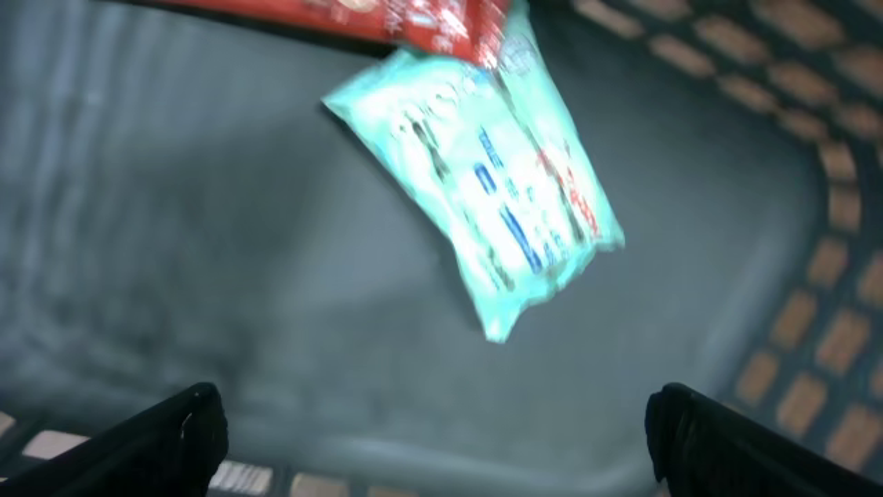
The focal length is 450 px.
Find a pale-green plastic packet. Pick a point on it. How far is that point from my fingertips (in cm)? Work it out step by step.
Where the fingertips would meet: at (438, 407), depth ≈ 9.5 cm
Pale-green plastic packet: at (467, 129), depth ≈ 16.4 cm
Ahead = object depth - fingertip depth = 16.4 - 9.5 = 6.9 cm
Right of the fingertips ≈ 1.0 cm
Down from the fingertips ≈ -7.8 cm
Straight-line distance = sqrt(ahead^2 + right^2 + down^2) = sqrt(6.9^2 + 1.0^2 + (-7.8)^2) = 10.5 cm
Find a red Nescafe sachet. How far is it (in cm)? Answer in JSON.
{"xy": [446, 26], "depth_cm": 14.9}
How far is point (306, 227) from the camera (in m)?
0.193
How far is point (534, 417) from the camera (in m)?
0.242
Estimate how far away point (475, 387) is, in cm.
23.0
